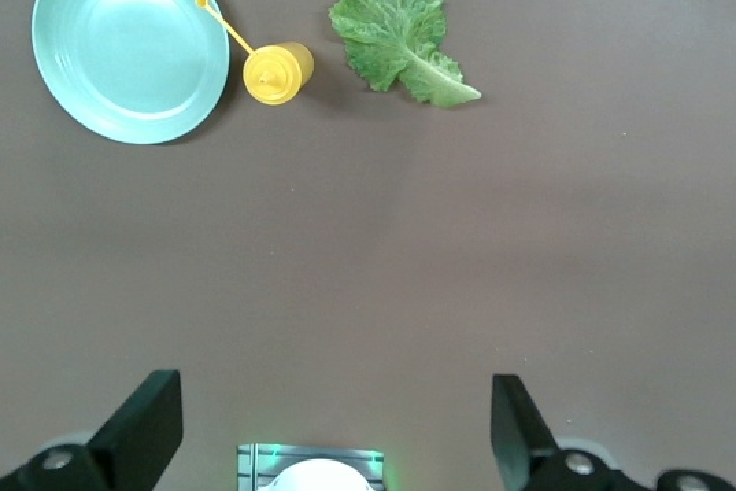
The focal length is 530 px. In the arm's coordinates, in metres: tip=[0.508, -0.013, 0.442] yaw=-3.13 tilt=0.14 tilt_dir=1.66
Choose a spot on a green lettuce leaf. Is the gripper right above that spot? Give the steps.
Green lettuce leaf: pixel (389, 19)
Going straight down, the gripper lands at: (358, 144)
Gap right in the picture ~ 0.035 m
Gap up in the picture ~ 0.132 m
Picture right, in the arm's axes = (cos(yaw), sin(yaw)) = (cos(-3.13), sin(-3.13)) = (-1.000, -0.012)
Picture up, in the arm's axes = (-sin(yaw), cos(yaw)) = (0.012, -1.000)
Move = gap right * picture right + gap up * picture up = 0.035 * (-1.000, -0.012) + 0.132 * (0.012, -1.000) = (-0.033, -0.132) m
New position = tip + move = (0.508, -0.013) + (-0.033, -0.132) = (0.475, -0.145) m
Length of the move = sqrt((-0.033)**2 + (-0.132)**2) = 0.136 m
Lined up (within 0.02 m)? 0.136 >= 0.02, so no
